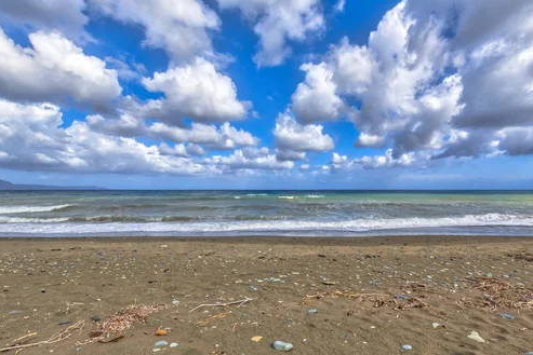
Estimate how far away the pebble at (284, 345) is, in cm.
320.2
